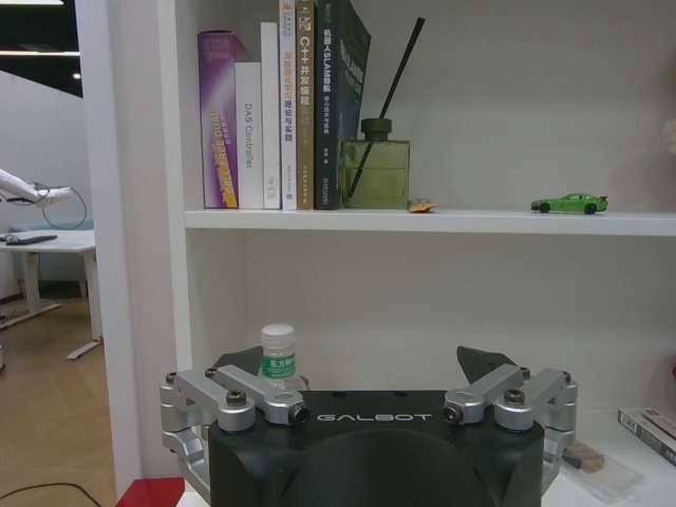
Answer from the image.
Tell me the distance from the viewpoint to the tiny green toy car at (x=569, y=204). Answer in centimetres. 48.9 centimetres.
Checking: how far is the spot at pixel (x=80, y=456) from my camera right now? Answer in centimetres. 170.7 centimetres.
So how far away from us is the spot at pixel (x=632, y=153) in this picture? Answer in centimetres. 64.3 centimetres.
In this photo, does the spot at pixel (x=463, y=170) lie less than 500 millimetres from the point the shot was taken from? No.
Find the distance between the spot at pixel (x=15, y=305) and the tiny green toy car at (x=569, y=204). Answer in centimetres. 437.5 centimetres.
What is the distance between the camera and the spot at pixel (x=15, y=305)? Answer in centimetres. 356.0 centimetres.
